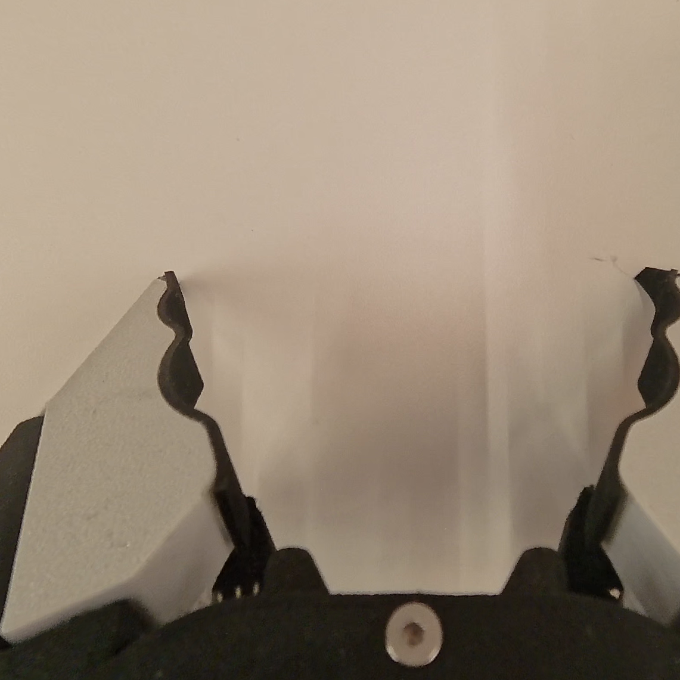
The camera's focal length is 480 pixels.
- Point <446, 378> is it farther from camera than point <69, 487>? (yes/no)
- Yes
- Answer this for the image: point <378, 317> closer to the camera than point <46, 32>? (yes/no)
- Yes
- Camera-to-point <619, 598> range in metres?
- In camera coordinates, point <619, 598> has a depth of 0.116m.
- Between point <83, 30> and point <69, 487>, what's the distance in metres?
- Point <69, 487> lies at a distance from point <83, 30> of about 0.162m.
